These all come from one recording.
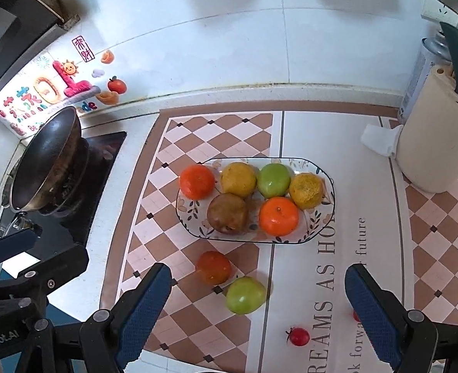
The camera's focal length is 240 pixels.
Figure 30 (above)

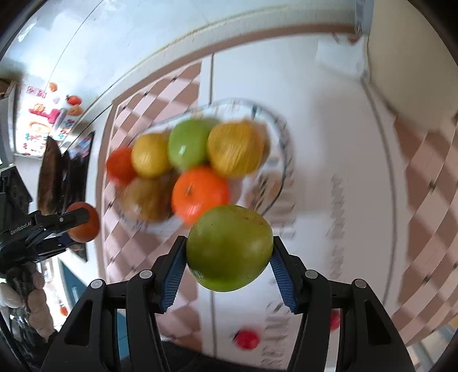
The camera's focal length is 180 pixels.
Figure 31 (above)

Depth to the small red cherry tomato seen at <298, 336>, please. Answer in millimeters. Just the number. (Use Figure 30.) 278
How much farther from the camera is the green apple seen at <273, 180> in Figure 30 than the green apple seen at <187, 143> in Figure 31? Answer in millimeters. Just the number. 197
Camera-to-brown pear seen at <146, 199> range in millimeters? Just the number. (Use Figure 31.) 181
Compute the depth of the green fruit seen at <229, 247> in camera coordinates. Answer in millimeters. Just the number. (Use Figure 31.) 88
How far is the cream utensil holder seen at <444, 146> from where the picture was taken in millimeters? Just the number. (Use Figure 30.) 252
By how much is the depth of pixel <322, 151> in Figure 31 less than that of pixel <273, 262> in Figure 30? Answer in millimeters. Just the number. 193
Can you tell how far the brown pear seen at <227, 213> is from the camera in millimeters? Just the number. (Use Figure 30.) 349
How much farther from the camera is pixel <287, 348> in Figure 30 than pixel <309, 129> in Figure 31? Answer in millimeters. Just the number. 113
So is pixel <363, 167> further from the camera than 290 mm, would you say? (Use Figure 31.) No.
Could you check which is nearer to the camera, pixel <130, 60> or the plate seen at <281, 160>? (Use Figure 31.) plate seen at <281, 160>
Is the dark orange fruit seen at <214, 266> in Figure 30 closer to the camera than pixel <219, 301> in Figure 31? No.
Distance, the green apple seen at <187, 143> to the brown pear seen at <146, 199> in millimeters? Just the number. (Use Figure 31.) 76
